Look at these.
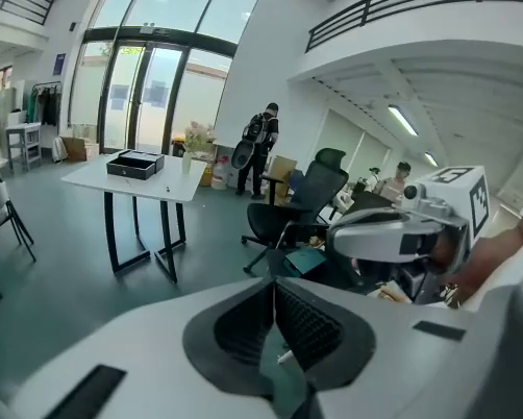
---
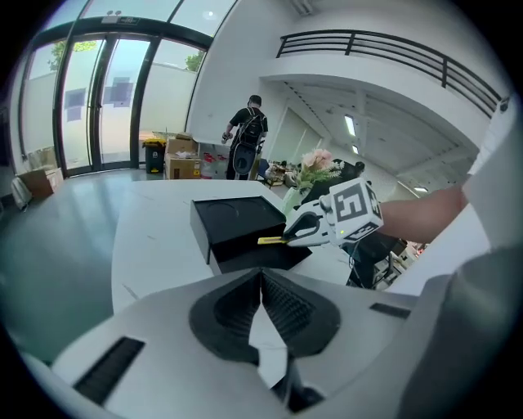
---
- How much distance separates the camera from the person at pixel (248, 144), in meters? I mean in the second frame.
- 1.63 m.
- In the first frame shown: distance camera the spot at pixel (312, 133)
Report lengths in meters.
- 3.48 m.
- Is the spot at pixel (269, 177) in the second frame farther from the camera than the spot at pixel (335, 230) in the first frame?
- Yes.
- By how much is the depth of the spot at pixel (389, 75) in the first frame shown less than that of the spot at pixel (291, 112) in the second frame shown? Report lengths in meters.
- 1.90 m.
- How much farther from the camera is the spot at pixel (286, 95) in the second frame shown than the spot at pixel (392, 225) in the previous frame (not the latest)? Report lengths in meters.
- 2.51 m.
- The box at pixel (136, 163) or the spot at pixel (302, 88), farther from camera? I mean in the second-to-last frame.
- The spot at pixel (302, 88).
